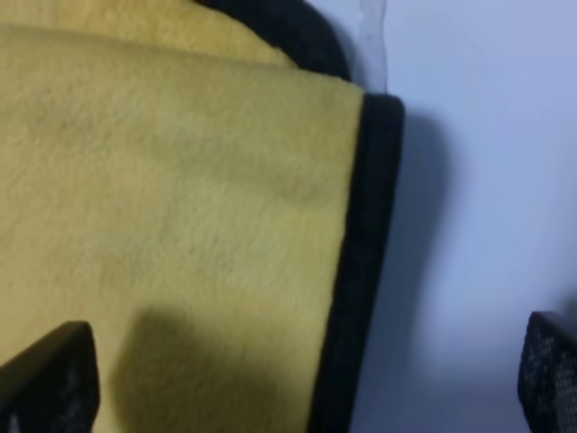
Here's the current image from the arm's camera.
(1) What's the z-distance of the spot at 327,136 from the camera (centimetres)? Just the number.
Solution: 11.7
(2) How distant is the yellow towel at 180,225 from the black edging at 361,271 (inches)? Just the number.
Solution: 1.7
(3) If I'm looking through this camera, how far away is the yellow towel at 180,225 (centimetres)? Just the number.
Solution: 13.1
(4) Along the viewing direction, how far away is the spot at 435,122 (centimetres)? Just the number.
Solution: 14.7
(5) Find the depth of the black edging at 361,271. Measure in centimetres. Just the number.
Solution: 12.4
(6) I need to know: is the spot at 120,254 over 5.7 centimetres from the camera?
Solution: Yes.
